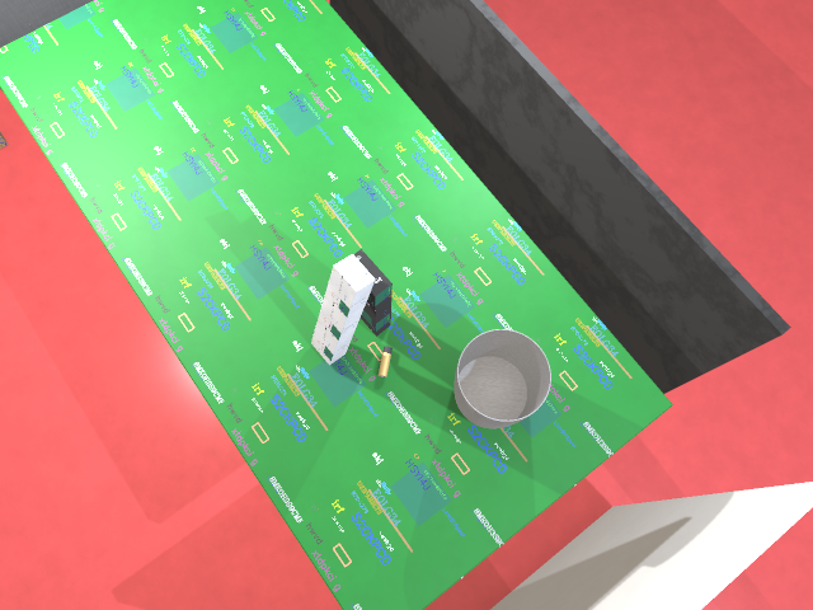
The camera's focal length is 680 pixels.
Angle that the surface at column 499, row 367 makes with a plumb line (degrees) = 90
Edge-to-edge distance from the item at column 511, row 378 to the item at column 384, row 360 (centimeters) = 11
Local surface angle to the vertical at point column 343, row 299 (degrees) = 16
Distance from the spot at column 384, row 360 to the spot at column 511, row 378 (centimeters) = 21
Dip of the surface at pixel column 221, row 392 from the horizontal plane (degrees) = 0
